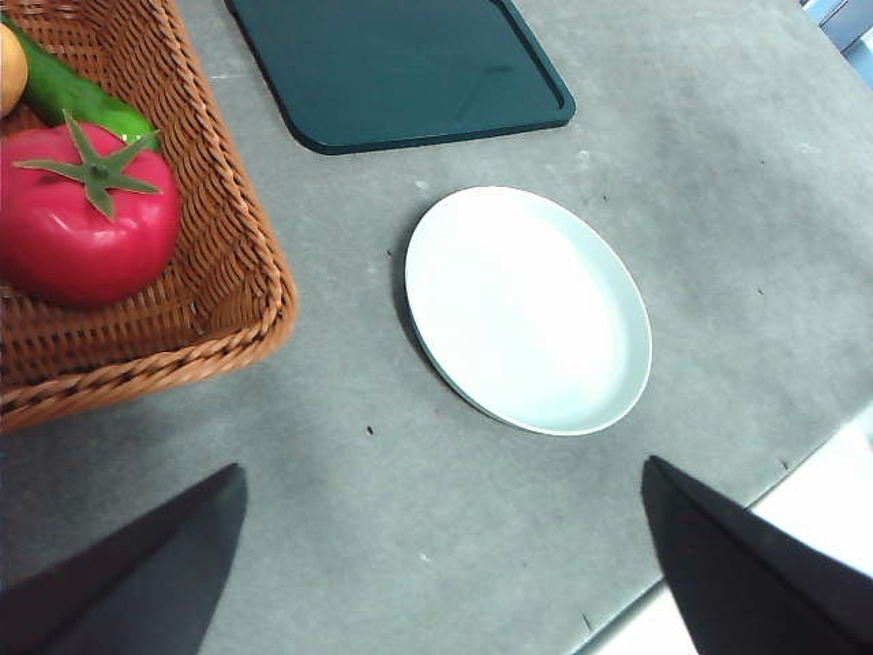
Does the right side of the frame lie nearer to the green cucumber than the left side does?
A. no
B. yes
A.
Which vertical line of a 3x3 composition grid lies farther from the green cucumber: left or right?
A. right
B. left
A.
